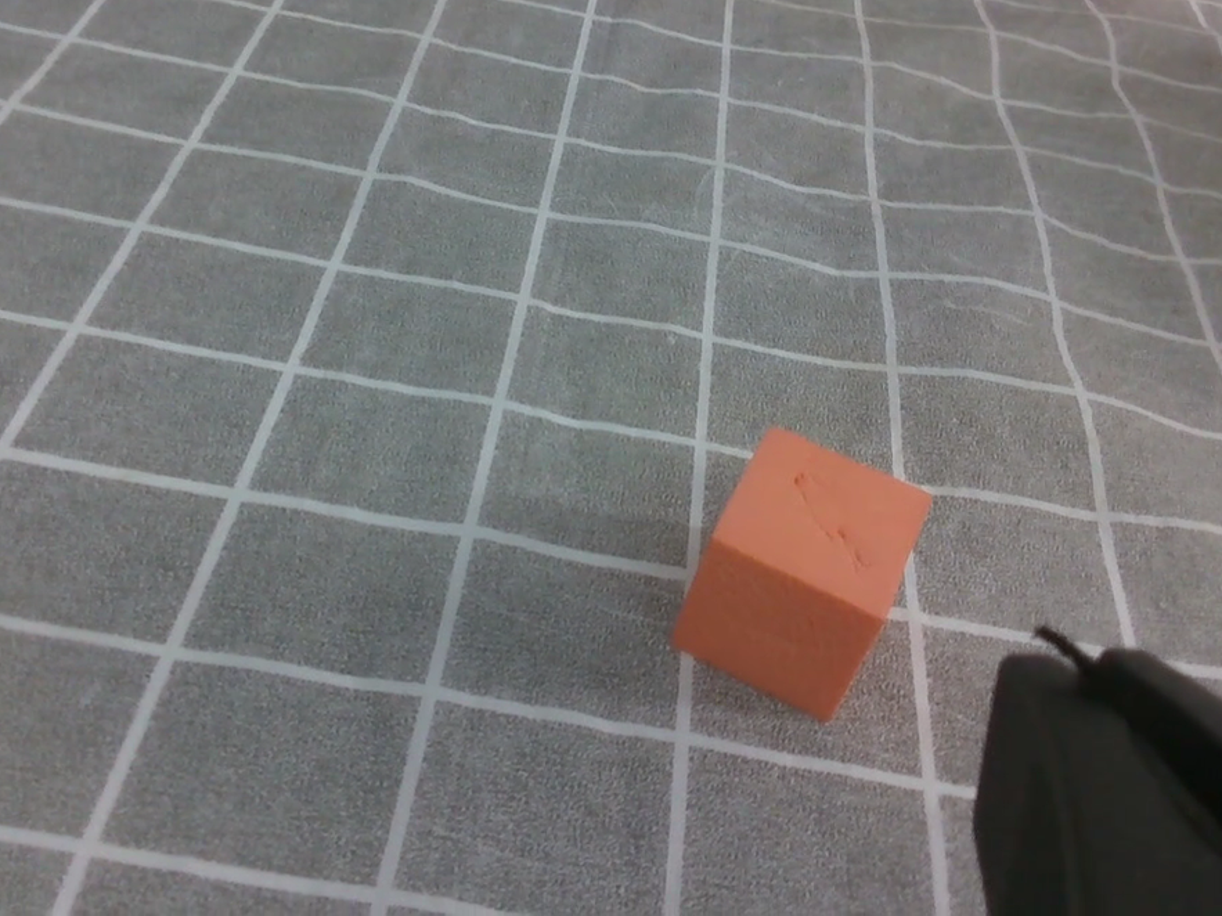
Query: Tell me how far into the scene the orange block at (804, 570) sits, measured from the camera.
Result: 216 mm or so.
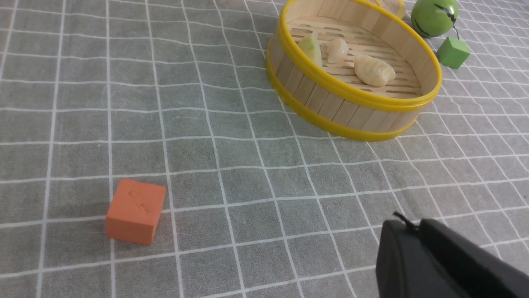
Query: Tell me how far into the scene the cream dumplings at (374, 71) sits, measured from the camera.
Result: 480 mm or so.
